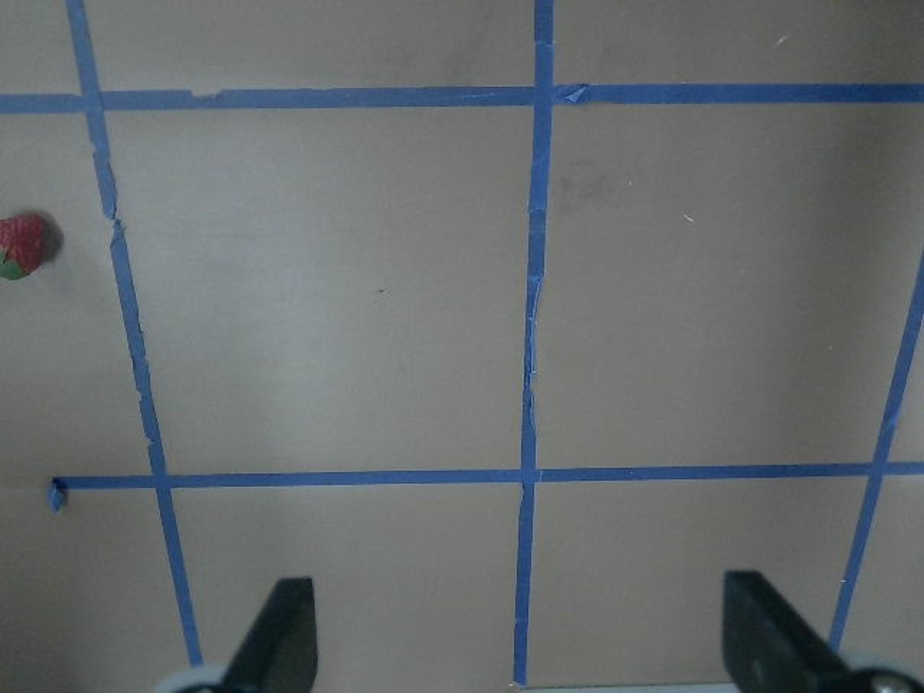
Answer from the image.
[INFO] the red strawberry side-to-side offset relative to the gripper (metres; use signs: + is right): -0.258
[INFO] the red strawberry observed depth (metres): 0.366
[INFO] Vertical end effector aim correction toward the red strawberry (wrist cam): up
